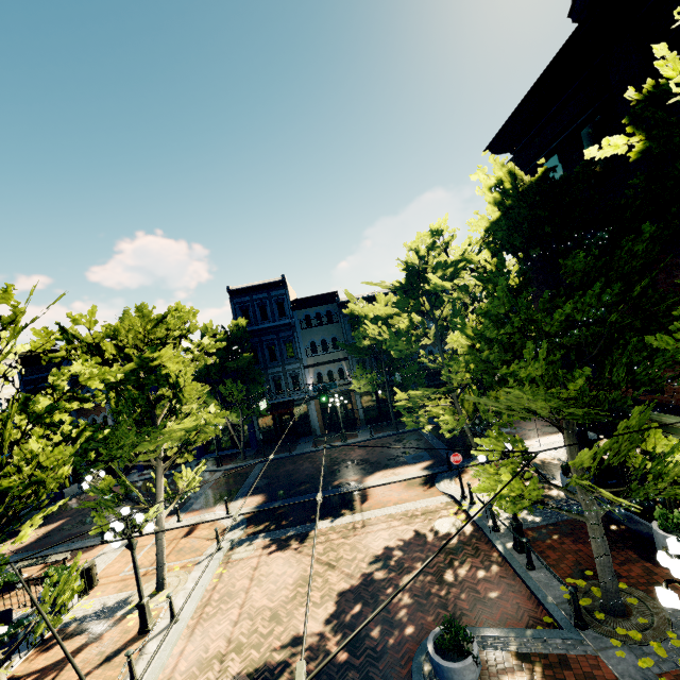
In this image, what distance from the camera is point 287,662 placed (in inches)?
328

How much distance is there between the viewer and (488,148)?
45.2 feet

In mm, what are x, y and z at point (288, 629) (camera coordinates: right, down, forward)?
(-1416, 7957, 9344)

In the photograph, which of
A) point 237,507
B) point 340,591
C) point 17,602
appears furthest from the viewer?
point 237,507

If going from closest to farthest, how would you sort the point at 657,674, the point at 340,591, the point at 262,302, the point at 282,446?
the point at 657,674 < the point at 340,591 < the point at 282,446 < the point at 262,302

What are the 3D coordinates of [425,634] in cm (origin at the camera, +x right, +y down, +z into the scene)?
(210, 722, 833)

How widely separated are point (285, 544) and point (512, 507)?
9.61 meters

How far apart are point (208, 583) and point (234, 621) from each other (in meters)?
2.56

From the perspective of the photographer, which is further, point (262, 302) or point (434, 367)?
point (262, 302)

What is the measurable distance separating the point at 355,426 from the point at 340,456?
23.5 feet

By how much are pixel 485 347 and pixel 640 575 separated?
752cm

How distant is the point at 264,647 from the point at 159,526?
5.63 m

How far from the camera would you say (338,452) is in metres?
24.3

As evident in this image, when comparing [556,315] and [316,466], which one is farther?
[316,466]

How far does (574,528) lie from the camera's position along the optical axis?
10.9m

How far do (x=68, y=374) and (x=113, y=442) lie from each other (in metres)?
3.30

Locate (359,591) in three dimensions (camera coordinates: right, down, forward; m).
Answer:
(0.59, 7.57, 10.24)

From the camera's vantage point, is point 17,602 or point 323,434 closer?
point 17,602

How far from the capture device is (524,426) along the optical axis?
21.8m

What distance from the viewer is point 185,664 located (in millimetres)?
8875

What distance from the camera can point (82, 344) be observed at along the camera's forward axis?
9797mm

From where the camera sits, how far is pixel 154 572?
13.4 meters

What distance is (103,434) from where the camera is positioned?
8969mm
